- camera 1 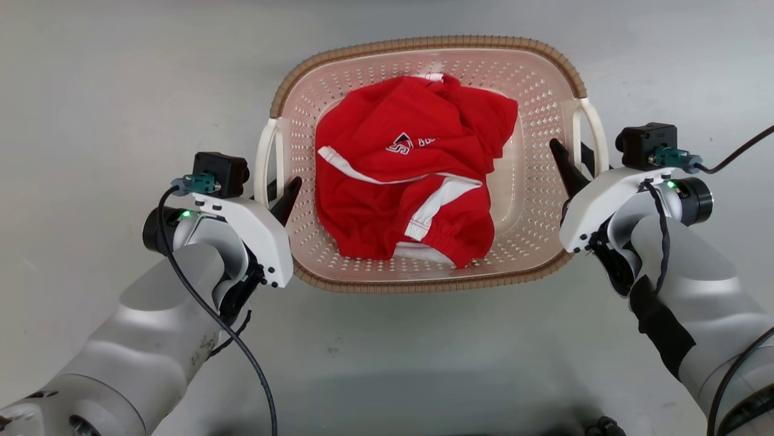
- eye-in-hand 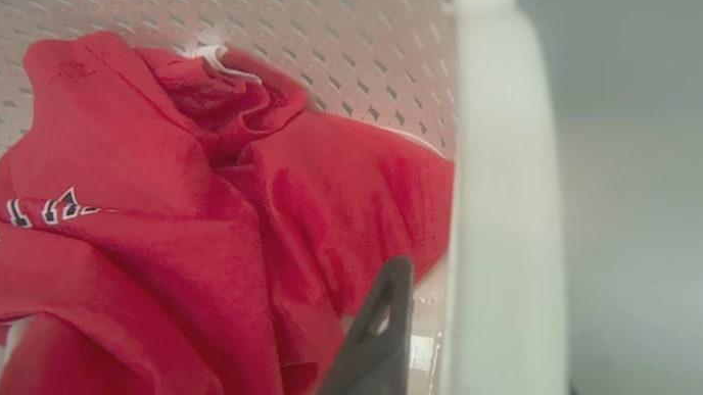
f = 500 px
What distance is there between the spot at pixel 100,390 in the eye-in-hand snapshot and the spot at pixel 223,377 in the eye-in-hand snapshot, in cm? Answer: 3.6 cm
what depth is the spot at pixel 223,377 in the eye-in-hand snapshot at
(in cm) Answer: 16.2 cm
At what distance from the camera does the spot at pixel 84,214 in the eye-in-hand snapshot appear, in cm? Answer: 16.0 cm
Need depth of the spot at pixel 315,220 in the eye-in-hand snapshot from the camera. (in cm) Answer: 16.6 cm
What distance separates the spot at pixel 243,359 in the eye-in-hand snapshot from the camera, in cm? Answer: 16.2 cm
